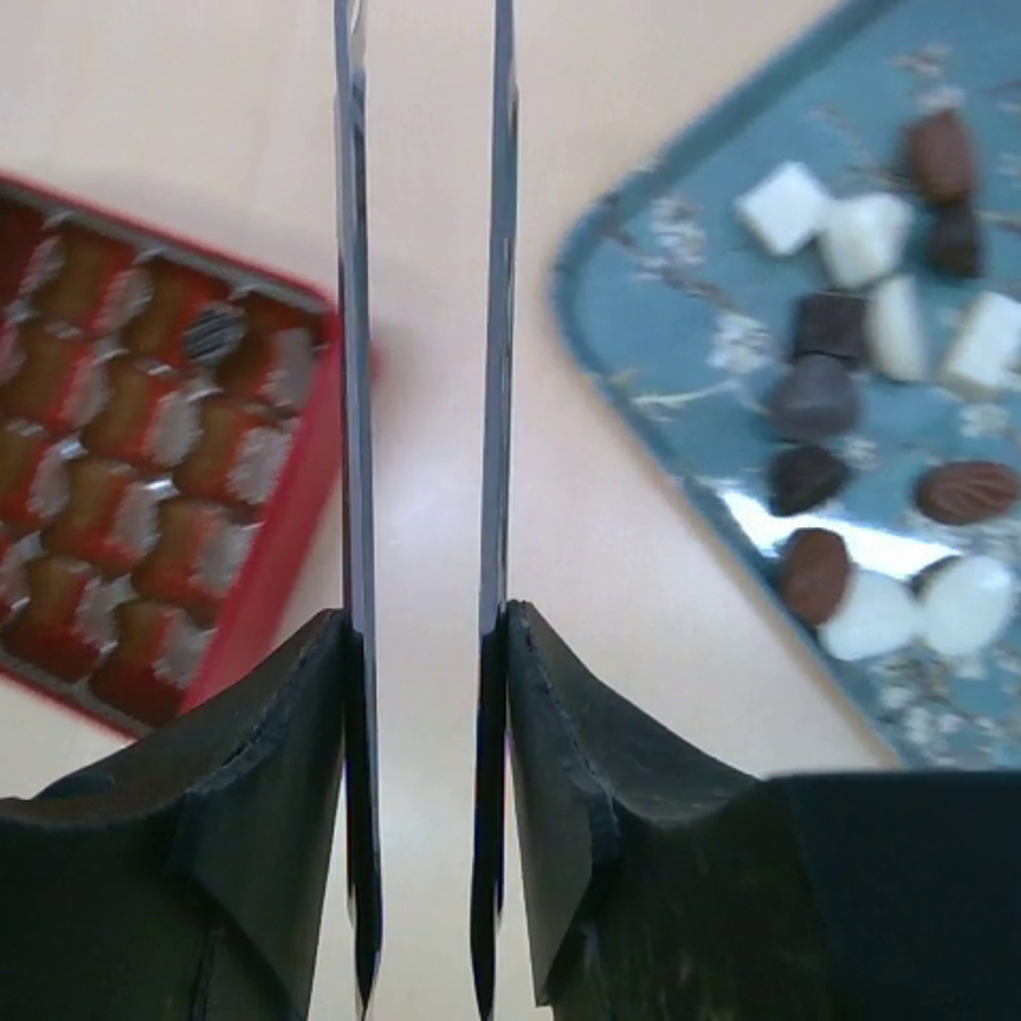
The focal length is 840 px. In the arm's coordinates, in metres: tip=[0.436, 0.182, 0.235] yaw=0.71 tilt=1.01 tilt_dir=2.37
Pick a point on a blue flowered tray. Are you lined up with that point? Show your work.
Blue flowered tray: at (673, 307)
Where the gripper would land if lowered vertically: (520, 625)
Offset right in the image ≈ 0.066 m
Offset up in the image ≈ 0.126 m
Image right, in the arm's axes = (cos(yaw), sin(yaw)) = (cos(0.71), sin(0.71)) = (0.758, 0.652)
Image up, in the arm's axes = (-sin(yaw), cos(yaw)) = (-0.652, 0.758)
Move = offset right × image right + offset up × image up = 0.066 × (0.758, 0.652) + 0.126 × (-0.652, 0.758) = (-0.032, 0.139) m
Goal = tip + move = (0.436, 0.182) + (-0.032, 0.139) = (0.404, 0.321) m
Length of the move = √((-0.032)² + 0.139²) = 0.143 m
Lined up (within 0.02 m)? 0.143 ≥ 0.02, so no
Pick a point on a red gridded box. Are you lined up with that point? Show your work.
Red gridded box: at (81, 473)
Where the gripper would land if lowered vertically: (520, 625)
Offset right in the image ≈ -0.172 m
Offset up in the image ≈ 0.064 m
Image right, in the arm's axes = (cos(yaw), sin(yaw)) = (cos(0.71), sin(0.71)) = (0.758, 0.652)
Image up, in the arm's axes = (-sin(yaw), cos(yaw)) = (-0.652, 0.758)
Move = offset right × image right + offset up × image up = -0.172 × (0.758, 0.652) + 0.064 × (-0.652, 0.758) = (-0.172, -0.064) m
Goal = tip + move = (0.436, 0.182) + (-0.172, -0.064) = (0.264, 0.118) m
Length of the move = √((-0.172)² + (-0.064)²) = 0.184 m
Lined up (within 0.02 m)? 0.184 ≥ 0.02, so no
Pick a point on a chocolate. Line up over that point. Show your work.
Chocolate: at (809, 473)
Where the gripper would land if lowered vertically: (520, 625)
Offset right in the image ≈ 0.109 m
Offset up in the image ≈ 0.053 m
Image right, in the arm's axes = (cos(yaw), sin(yaw)) = (cos(0.71), sin(0.71)) = (0.758, 0.652)
Image up, in the arm's axes = (-sin(yaw), cos(yaw)) = (-0.652, 0.758)
Move = offset right × image right + offset up × image up = 0.109 × (0.758, 0.652) + 0.053 × (-0.652, 0.758) = (0.048, 0.111) m
Goal = tip + move = (0.436, 0.182) + (0.048, 0.111) = (0.484, 0.293) m
Length of the move = √(0.048² + 0.111²) = 0.121 m
Already lined up (within 0.02 m)? 0.121 ≥ 0.02, so no
